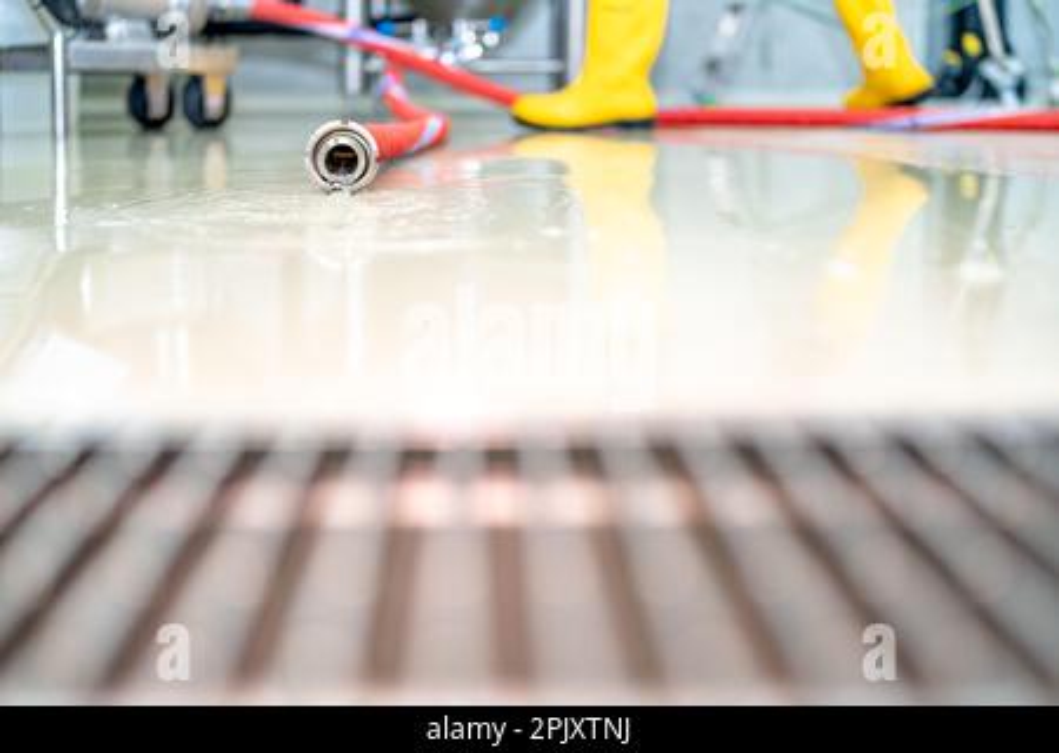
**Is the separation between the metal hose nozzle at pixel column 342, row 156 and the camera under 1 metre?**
No.

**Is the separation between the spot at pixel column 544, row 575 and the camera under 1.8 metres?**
Yes.

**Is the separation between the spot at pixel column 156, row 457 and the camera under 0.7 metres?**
No.

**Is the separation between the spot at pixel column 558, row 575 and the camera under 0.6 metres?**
No.

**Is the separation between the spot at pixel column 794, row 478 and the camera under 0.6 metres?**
No.

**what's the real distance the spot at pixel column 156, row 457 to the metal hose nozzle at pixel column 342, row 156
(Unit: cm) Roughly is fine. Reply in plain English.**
As the crow flies, the spot at pixel column 156, row 457 to the metal hose nozzle at pixel column 342, row 156 is 109 centimetres.

